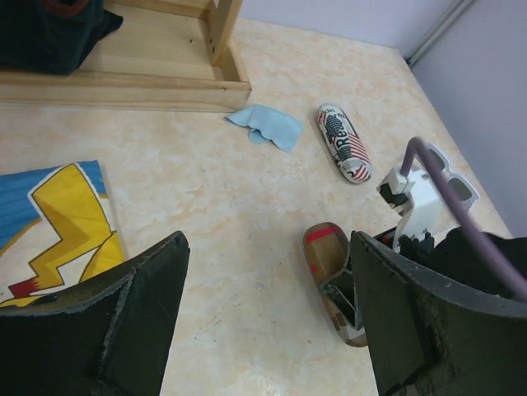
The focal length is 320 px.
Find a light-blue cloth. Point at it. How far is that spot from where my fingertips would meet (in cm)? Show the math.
Where the fingertips would meet: pixel (269, 240), depth ≈ 14.9 cm
Light-blue cloth: pixel (269, 124), depth ≈ 53.0 cm
Ahead = object depth - fingertip depth = 53.0 - 14.9 = 38.1 cm
Right of the fingertips ≈ 0.2 cm
Down from the fingertips ≈ -14.1 cm
Distance = √(ahead² + right² + down²) = √(38.1² + 0.2² + (-14.1)²) = 40.6 cm
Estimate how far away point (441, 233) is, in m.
0.584
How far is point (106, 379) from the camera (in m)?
0.076
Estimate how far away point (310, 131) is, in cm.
57.6
